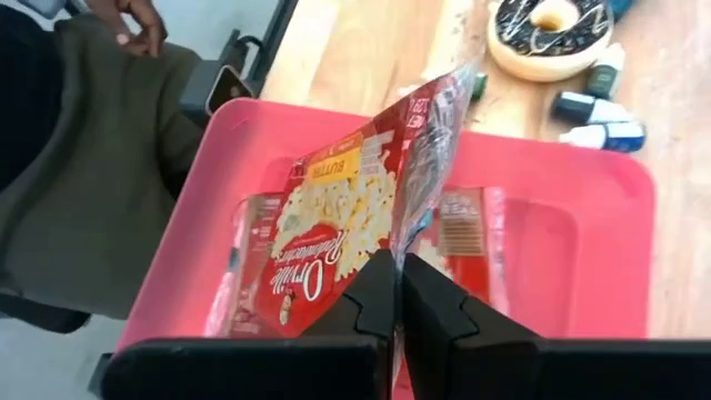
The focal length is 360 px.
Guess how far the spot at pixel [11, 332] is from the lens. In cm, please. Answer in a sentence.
That's 120.8 cm.
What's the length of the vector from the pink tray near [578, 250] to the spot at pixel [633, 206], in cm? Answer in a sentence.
They're about 5.4 cm apart.
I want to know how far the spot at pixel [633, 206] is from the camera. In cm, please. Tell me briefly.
Close to 18.4 cm.
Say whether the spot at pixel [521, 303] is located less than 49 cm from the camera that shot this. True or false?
True
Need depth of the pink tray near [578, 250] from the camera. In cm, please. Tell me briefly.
Around 22.9 cm.
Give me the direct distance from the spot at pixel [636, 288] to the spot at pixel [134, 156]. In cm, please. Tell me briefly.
Approximately 63.5 cm.
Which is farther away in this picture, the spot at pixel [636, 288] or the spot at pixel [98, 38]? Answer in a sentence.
The spot at pixel [98, 38] is the farther one.
